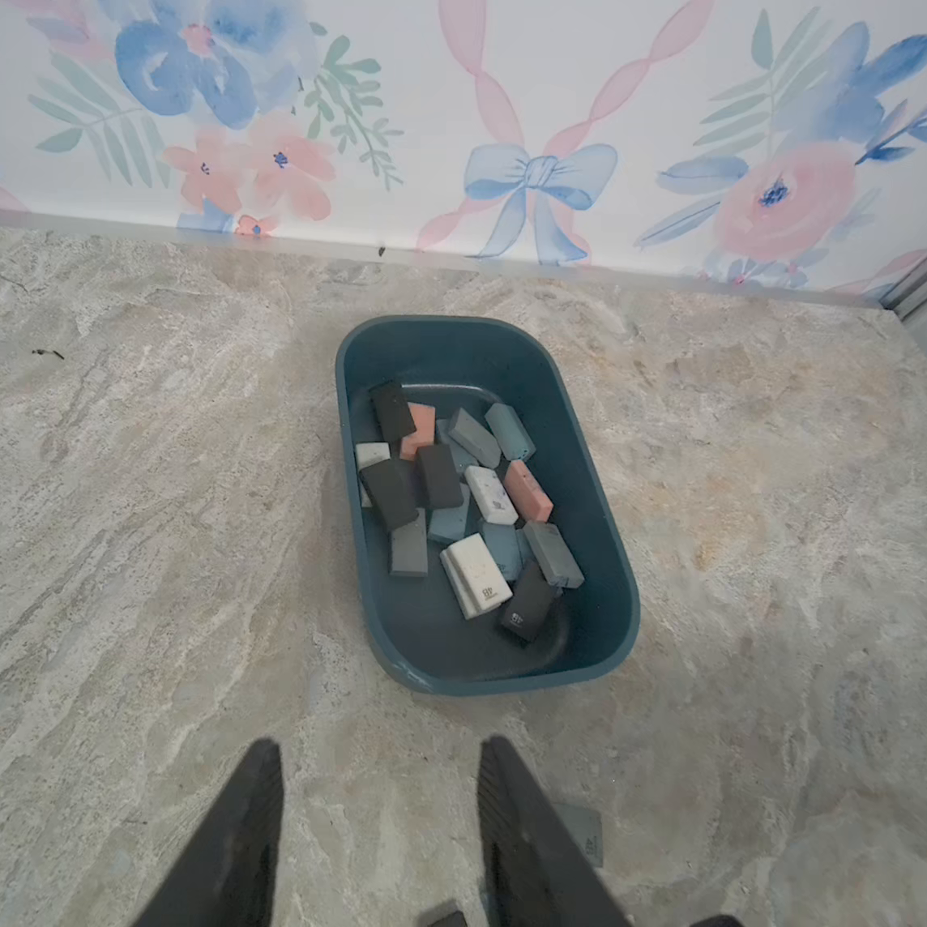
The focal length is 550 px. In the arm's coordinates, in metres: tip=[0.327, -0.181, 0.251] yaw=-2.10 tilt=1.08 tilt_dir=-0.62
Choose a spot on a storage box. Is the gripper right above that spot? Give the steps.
Storage box: at (458, 350)
Spot straight below the gripper: (303, 817)
Error right in the picture ≈ 0.093 m
Error up in the picture ≈ 0.287 m
Picture right, in the arm's axes = (cos(yaw), sin(yaw)) = (cos(-2.10), sin(-2.10)) = (-0.505, -0.863)
Picture up, in the arm's axes = (-sin(yaw), cos(yaw)) = (0.863, -0.505)
Move = error right * picture right + error up * picture up = 0.093 * (-0.505, -0.863) + 0.287 * (0.863, -0.505) = (0.201, -0.225) m
Target = tip + move = (0.327, -0.181) + (0.201, -0.225) = (0.528, -0.406) m
Distance to move = sqrt(0.201^2 + (-0.225)^2) = 0.302 m
Lined up (within 0.02 m)? 0.302 >= 0.02, so no
